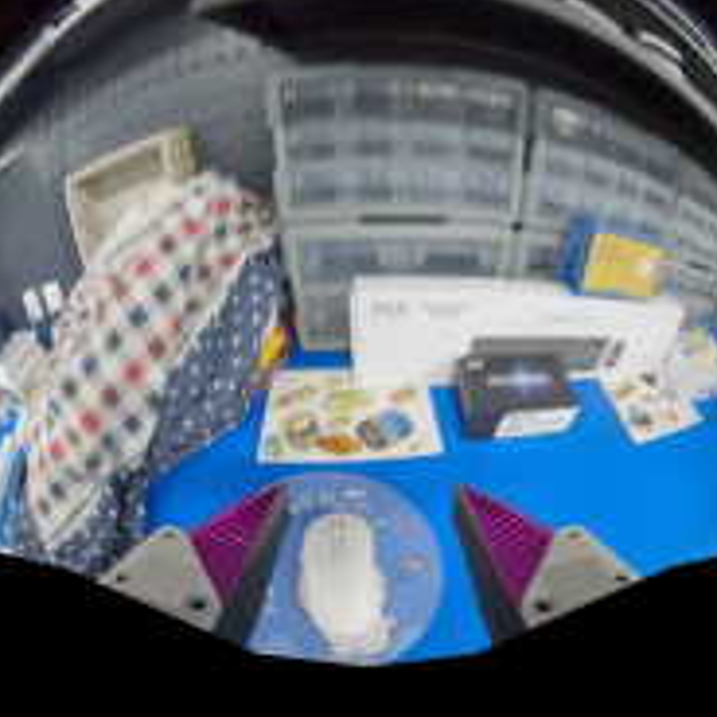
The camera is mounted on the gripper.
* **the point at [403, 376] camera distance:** 43.0 cm
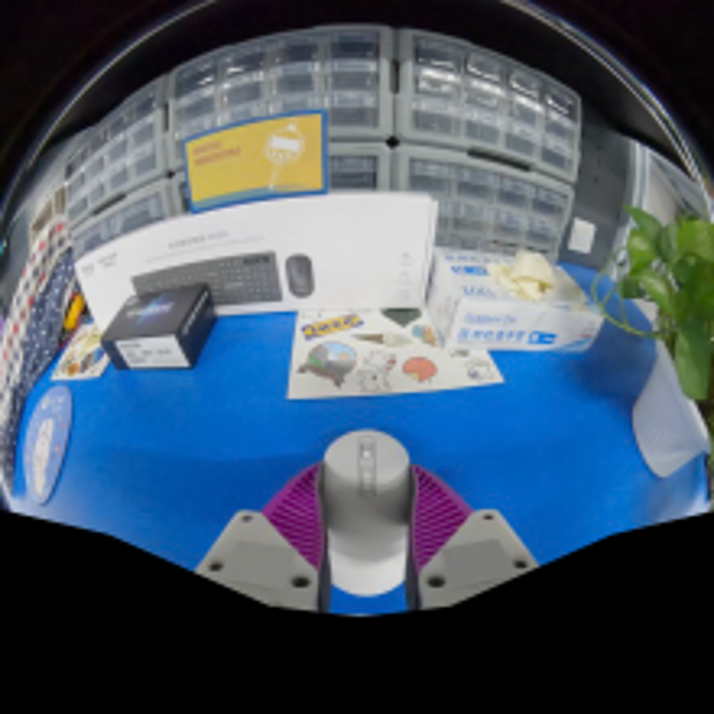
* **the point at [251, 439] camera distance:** 21.5 cm
